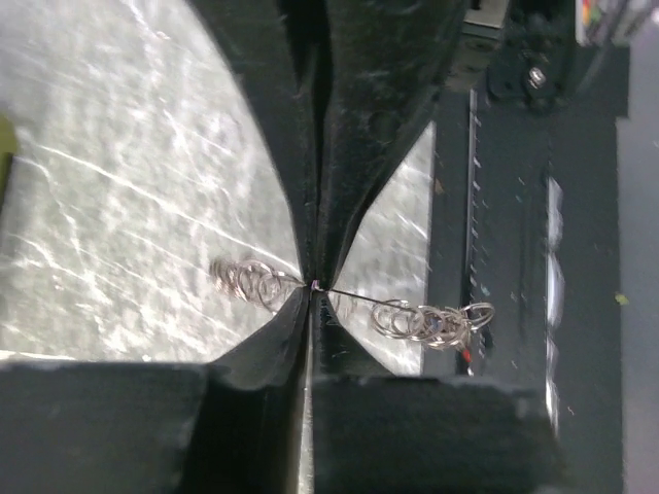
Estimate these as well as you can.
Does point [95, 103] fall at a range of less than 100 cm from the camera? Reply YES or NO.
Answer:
YES
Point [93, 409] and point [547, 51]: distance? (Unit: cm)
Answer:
41.6
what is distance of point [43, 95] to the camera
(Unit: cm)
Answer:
42.9
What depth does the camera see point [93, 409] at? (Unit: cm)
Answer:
3.2
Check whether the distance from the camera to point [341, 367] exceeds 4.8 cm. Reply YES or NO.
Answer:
YES
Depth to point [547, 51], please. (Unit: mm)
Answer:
343
